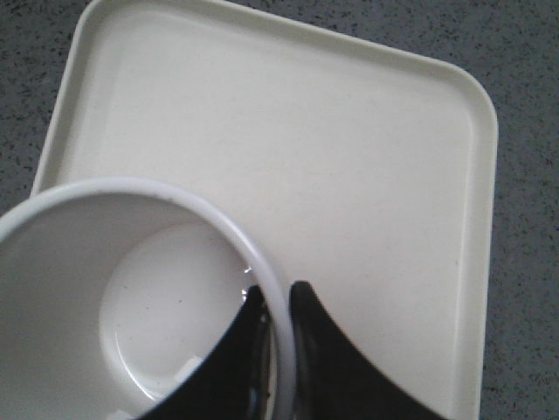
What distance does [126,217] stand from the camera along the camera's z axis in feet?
0.46

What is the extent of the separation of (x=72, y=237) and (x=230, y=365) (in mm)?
82

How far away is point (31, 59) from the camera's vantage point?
20.5 centimetres

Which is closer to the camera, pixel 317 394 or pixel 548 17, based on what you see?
pixel 317 394

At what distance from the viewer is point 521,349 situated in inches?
9.39

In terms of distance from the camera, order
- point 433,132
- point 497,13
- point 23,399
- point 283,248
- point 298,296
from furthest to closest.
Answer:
point 497,13, point 433,132, point 283,248, point 23,399, point 298,296

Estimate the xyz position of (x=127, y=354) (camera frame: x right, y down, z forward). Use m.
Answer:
(-0.055, 0.056, 0.158)

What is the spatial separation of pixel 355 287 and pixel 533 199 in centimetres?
12.3

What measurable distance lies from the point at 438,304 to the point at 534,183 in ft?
0.32

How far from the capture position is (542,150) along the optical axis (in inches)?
10.26

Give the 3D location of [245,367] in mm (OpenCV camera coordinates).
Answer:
(-5, 29, 76)

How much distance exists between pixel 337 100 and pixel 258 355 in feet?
0.58

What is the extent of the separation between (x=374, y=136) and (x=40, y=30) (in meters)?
0.17

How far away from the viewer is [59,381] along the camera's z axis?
5.44 inches

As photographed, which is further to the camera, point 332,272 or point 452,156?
point 452,156

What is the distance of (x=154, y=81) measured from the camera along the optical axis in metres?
0.21

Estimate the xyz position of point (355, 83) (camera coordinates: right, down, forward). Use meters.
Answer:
(0.044, -0.064, 0.238)

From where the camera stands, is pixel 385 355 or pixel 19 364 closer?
pixel 19 364

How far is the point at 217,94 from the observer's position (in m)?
0.22

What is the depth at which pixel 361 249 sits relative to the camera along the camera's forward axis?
0.23 meters

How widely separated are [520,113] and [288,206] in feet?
0.51

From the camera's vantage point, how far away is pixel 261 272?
10.8 cm

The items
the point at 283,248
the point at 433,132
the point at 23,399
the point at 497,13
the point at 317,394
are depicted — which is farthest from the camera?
the point at 497,13
